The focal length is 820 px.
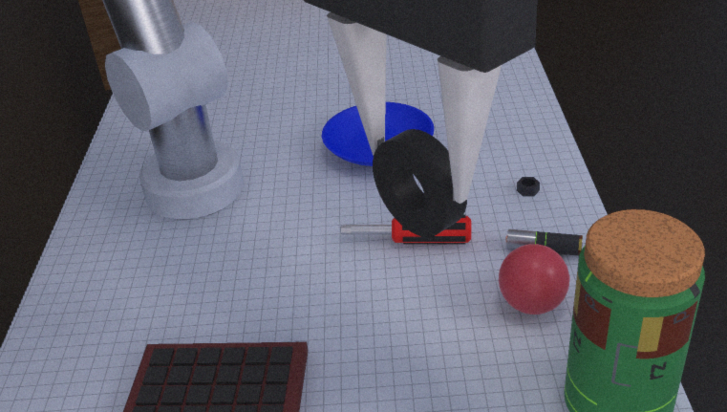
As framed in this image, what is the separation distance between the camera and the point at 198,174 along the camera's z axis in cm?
80.2

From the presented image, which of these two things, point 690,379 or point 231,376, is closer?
point 231,376

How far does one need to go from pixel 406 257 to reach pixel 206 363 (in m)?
0.21

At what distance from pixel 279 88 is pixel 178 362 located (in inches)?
18.17

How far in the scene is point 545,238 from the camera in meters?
0.72

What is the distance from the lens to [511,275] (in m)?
0.64

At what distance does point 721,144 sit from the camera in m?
2.46

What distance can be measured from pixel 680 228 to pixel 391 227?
29.5 centimetres

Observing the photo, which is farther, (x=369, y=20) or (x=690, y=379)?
(x=690, y=379)

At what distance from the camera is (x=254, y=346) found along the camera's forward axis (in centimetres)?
64.6

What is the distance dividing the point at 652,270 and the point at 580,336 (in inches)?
3.03

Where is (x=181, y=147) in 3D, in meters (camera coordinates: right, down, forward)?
(-0.174, -0.055, 0.779)

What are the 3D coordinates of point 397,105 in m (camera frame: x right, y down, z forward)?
(0.038, -0.112, 0.912)

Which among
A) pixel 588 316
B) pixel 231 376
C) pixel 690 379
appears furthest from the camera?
pixel 690 379

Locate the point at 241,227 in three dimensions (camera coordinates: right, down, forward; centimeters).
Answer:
(-11.8, 2.1, 79.2)

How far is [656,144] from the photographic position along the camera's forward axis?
8.154 feet

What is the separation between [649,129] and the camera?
2555 mm

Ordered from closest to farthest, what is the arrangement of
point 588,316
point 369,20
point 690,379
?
point 369,20 < point 588,316 < point 690,379

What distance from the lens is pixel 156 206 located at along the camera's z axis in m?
0.81

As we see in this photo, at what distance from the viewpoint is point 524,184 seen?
2.650ft

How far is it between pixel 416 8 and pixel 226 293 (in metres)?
0.37

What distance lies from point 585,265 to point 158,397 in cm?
32.4
